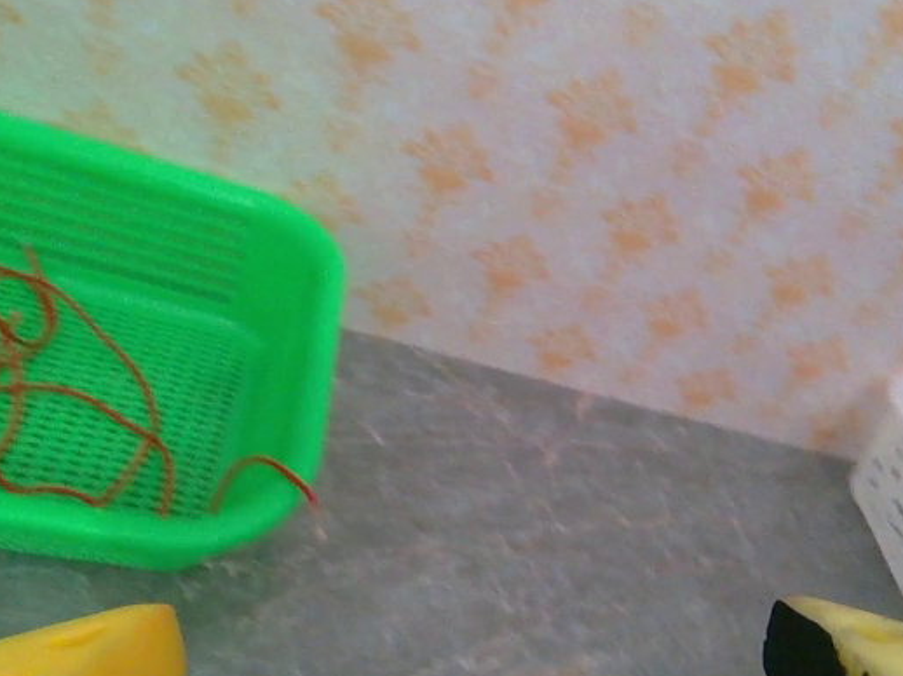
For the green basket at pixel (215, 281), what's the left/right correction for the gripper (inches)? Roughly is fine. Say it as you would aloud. Seven inches to the left.
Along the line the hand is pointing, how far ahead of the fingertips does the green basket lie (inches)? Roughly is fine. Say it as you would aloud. Fifteen inches.
